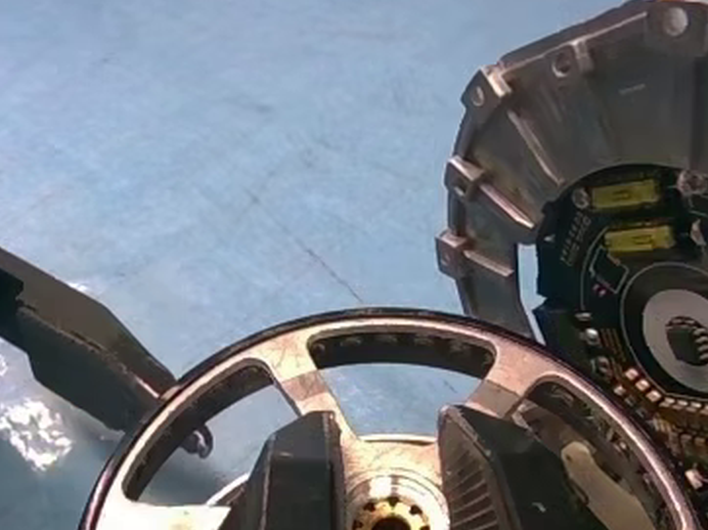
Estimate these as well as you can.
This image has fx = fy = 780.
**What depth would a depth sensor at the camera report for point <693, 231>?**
Point <693, 231> has a depth from the camera of 103 millimetres.

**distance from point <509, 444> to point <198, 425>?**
The distance separating point <509, 444> and point <198, 425> is roughly 47 millimetres.

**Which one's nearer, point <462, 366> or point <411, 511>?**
Of point <411, 511> and point <462, 366>, the one nearer the lens is point <411, 511>.

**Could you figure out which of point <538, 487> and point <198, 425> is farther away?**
Of the pair point <538, 487> and point <198, 425>, the one farther out is point <198, 425>.

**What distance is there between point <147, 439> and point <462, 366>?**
The straight-line distance between point <147, 439> and point <462, 366> is 50 millimetres.

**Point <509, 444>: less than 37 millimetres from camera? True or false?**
False.

